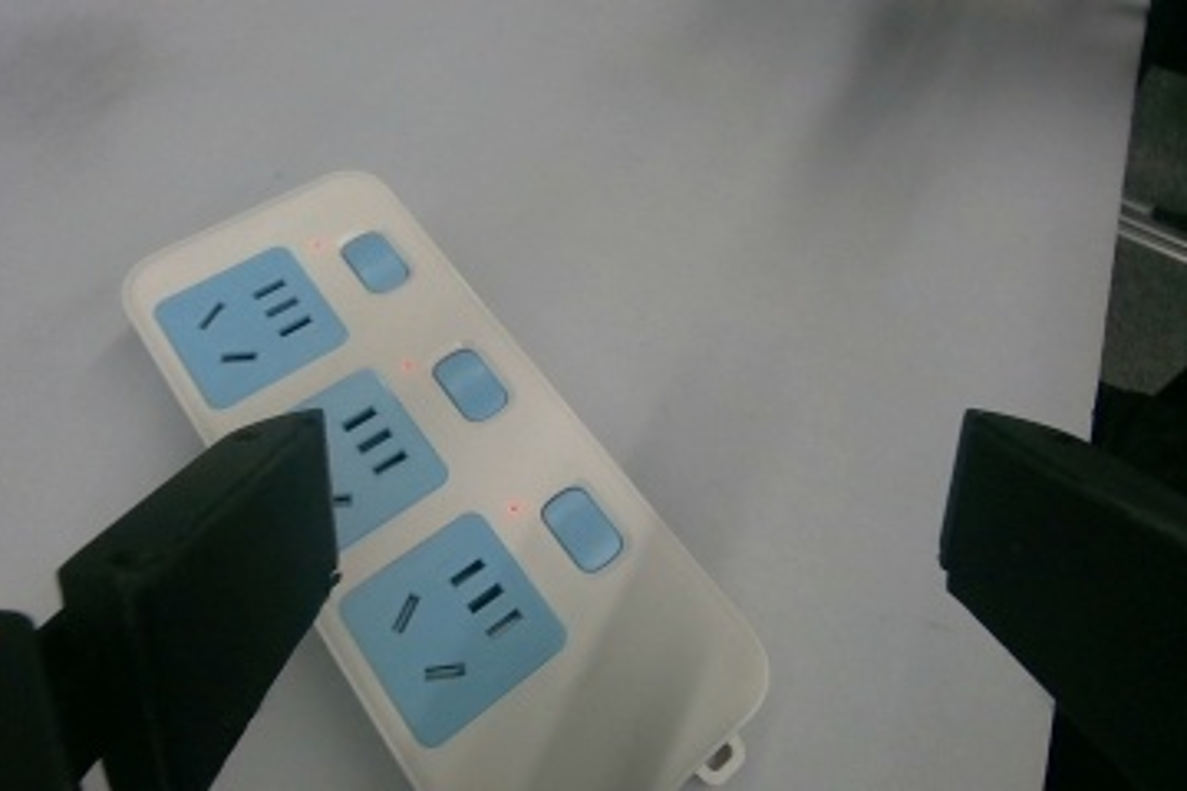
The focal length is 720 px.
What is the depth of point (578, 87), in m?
0.256
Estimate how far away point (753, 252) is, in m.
0.230
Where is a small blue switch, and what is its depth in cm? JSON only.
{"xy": [591, 538], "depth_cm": 15.2}
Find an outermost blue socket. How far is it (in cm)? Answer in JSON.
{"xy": [450, 617], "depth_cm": 14.2}
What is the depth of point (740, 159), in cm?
24.8
